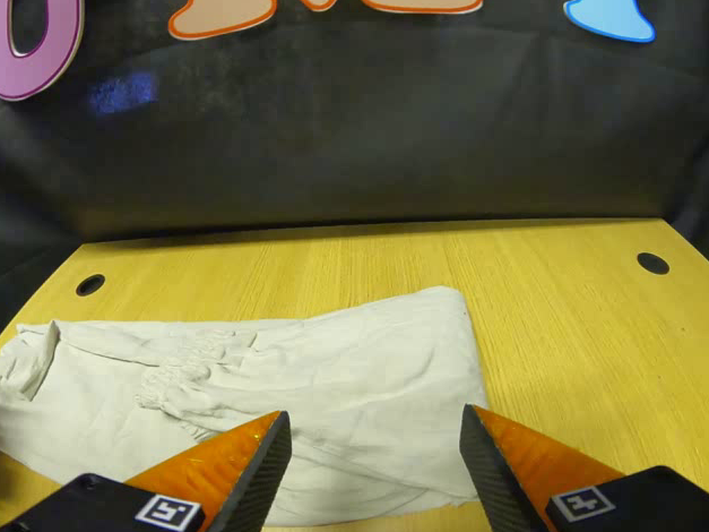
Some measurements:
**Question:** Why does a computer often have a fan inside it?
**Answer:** The fan moves air through the computer to keep its parts from overheating.

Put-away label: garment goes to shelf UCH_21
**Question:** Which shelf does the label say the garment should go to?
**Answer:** Shelf UCH_21

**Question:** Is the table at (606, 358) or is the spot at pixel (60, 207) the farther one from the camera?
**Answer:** The spot at pixel (60, 207) is farther.

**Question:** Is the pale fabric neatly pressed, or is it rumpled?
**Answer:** It is rumpled, with visible creases and a gathered section.

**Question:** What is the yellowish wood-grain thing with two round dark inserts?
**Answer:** A table or desk top

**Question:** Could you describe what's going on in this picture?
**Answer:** A pale, off-white piece of fabric, apparently a garment, lies on a light wooden table in front of a dark backdrop. Two gripper fingers with orange parts reach in from the bottom, and parts of colourful cut-out shapes show along the top.

